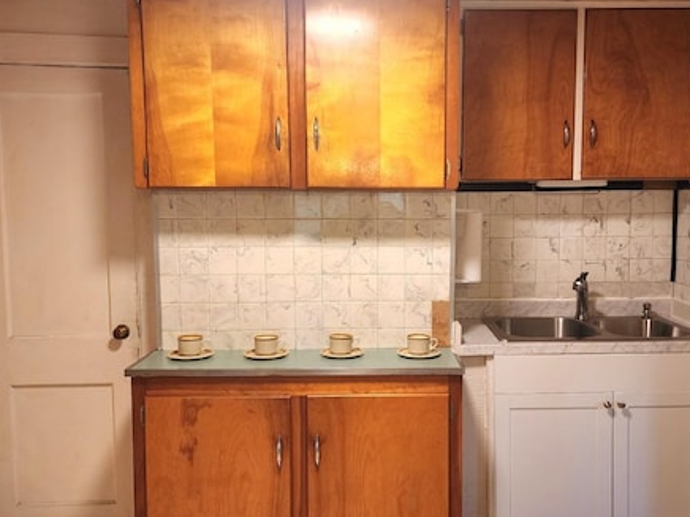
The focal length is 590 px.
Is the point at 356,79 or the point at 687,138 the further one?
the point at 687,138

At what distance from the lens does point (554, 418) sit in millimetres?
2270

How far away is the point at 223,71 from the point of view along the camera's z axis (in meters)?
2.11

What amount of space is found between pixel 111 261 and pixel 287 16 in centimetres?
123

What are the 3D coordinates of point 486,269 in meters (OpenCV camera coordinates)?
(0.68, 0.05, 2.81)

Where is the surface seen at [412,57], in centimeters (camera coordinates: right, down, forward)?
(24, -70, 207)

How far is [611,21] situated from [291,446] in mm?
2135

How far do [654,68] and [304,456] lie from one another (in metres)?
2.11

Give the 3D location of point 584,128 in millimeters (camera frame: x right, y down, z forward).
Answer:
(1028, -557, 2480)

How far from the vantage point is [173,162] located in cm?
214

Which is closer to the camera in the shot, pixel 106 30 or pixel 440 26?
pixel 440 26

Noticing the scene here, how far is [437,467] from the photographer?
1974 millimetres

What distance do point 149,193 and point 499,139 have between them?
148cm

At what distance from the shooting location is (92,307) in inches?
101

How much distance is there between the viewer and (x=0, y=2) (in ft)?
8.14

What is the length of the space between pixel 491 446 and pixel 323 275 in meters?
0.94

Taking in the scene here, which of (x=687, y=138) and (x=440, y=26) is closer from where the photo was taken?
(x=440, y=26)

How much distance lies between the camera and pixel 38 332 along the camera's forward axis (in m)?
2.57

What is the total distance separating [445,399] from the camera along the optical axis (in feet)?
6.46

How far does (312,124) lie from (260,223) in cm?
45

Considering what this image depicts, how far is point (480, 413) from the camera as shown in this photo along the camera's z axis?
2.32 m
